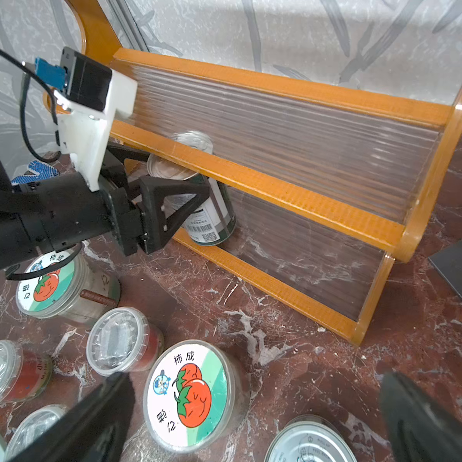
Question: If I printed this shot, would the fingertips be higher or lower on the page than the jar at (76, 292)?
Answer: Lower.

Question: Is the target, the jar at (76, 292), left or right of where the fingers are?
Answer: left

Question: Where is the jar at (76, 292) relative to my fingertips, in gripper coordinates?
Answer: 0.222 m to the left, 0.116 m down and 0.193 m forward.

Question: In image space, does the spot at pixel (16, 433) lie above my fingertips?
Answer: No.

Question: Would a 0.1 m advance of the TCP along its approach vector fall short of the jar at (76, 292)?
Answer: Yes.

